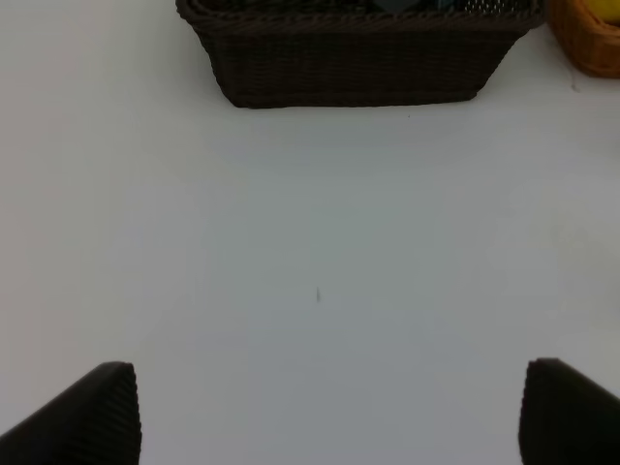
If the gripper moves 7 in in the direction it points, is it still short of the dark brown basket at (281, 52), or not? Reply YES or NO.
YES
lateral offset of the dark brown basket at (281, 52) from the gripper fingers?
Left 28 mm
